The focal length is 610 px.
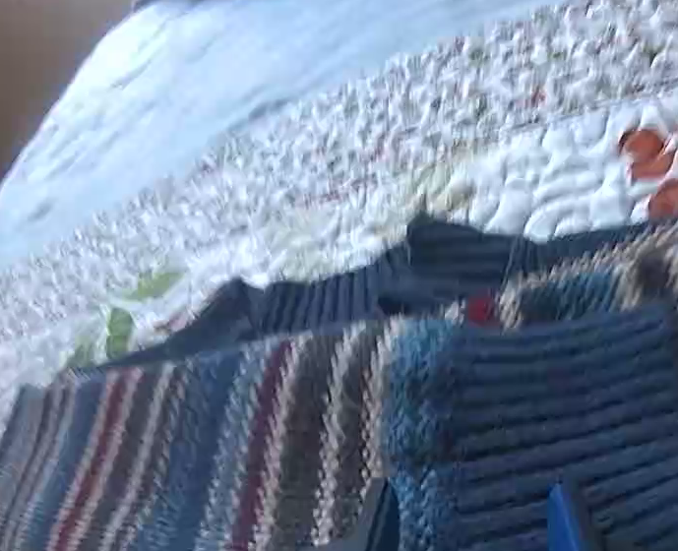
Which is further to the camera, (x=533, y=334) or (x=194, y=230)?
(x=194, y=230)

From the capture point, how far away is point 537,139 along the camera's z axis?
286 mm

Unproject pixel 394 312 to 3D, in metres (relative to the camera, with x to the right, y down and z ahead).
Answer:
(0.022, 0.015, 0.240)

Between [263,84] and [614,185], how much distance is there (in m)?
0.454

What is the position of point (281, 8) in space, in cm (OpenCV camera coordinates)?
(-9.3, -36.9, 77.9)

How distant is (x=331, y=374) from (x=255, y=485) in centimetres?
4.9

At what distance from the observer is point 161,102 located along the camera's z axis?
0.787 meters

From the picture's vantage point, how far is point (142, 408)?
10.73 inches

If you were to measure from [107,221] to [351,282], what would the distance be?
411mm

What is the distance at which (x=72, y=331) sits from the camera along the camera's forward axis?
46.4 cm

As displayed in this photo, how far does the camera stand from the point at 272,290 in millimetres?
312

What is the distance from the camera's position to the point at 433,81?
1.283ft

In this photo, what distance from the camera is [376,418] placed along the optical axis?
0.632 ft

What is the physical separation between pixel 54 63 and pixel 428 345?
93.25 inches

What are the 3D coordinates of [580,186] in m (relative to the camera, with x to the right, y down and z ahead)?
(0.104, -0.041, 0.248)

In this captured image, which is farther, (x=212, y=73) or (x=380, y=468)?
(x=212, y=73)

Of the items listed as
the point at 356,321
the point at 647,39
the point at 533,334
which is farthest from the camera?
the point at 647,39

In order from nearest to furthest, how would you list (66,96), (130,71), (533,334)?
1. (533,334)
2. (130,71)
3. (66,96)

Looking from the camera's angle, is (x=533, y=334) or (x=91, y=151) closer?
(x=533, y=334)

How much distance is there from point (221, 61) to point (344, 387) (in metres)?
0.660

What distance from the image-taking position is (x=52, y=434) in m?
0.315

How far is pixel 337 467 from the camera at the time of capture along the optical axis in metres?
0.190

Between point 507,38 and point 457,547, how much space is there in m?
0.343
